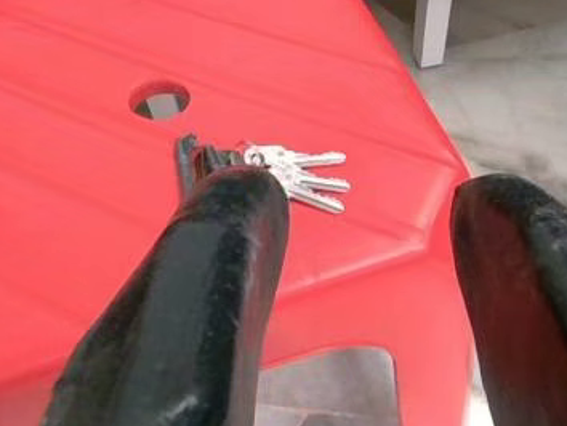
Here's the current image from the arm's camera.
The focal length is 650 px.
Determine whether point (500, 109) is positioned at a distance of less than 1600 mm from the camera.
Yes.
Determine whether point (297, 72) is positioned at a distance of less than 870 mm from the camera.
Yes.
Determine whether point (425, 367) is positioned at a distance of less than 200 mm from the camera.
No.
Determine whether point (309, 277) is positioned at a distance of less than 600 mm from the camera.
Yes.
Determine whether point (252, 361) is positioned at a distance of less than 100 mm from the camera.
Yes.
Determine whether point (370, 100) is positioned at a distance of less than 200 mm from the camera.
No.
